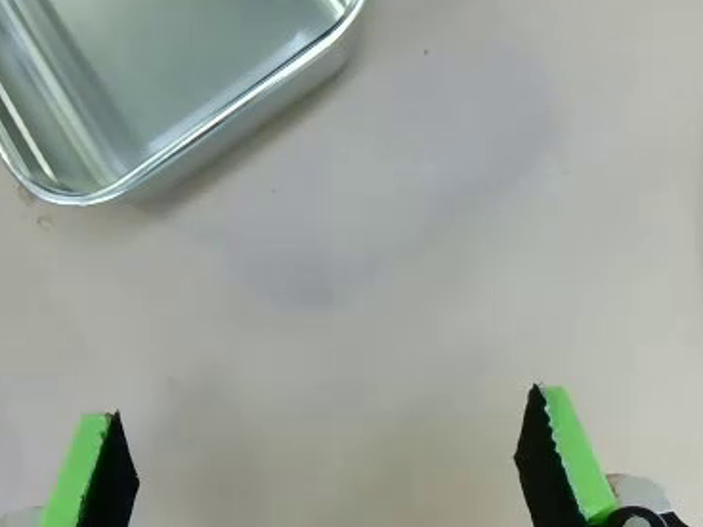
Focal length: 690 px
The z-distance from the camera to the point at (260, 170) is 241 mm.
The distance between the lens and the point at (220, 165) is 242 mm.
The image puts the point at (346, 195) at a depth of 238 mm.
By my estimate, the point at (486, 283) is 234 mm from the camera.
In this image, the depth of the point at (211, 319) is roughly 240 mm.
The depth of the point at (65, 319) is 243 mm.
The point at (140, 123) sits 242 mm from the camera.
